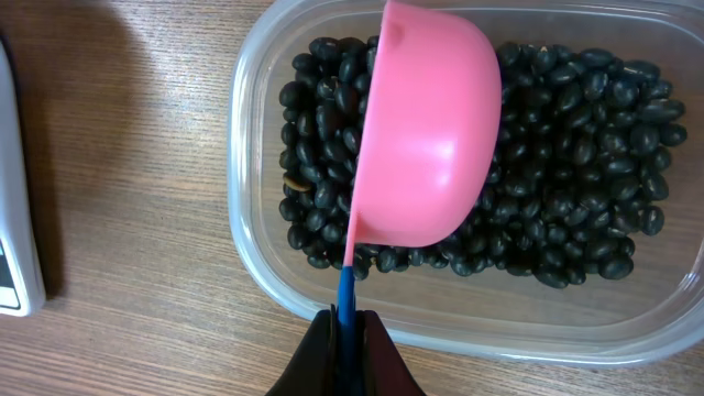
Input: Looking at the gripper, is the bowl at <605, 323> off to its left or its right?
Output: Right.
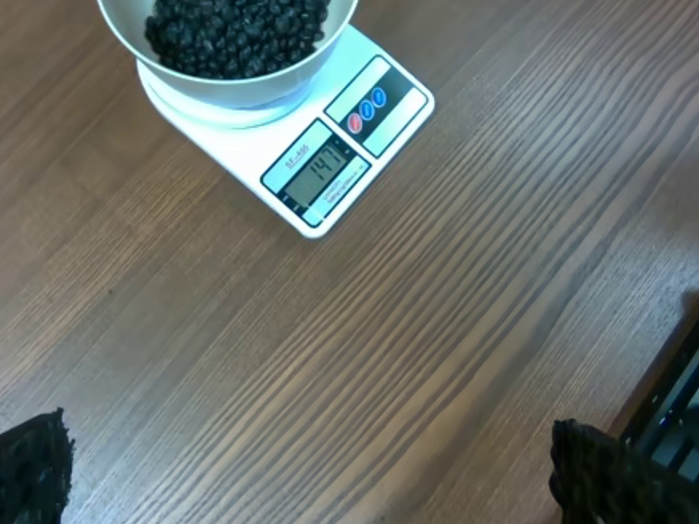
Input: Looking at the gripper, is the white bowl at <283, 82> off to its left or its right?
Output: Left.
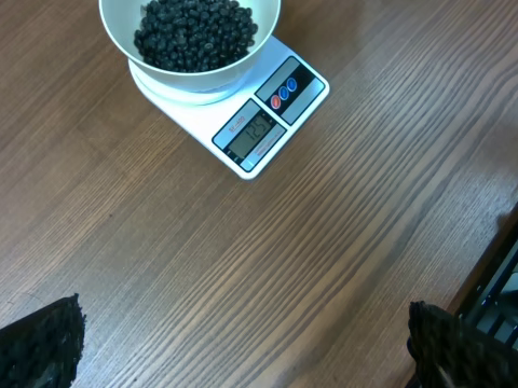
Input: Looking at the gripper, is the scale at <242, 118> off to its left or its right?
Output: Left.
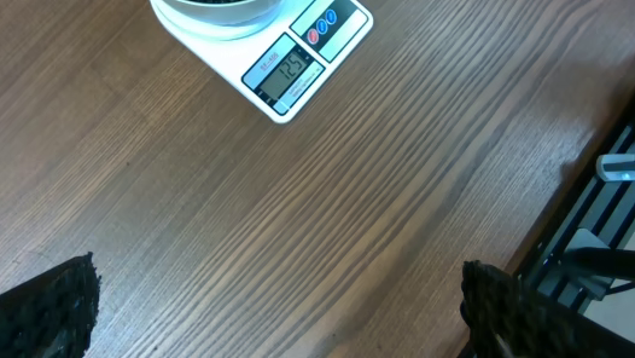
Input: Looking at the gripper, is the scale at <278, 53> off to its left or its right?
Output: Left.
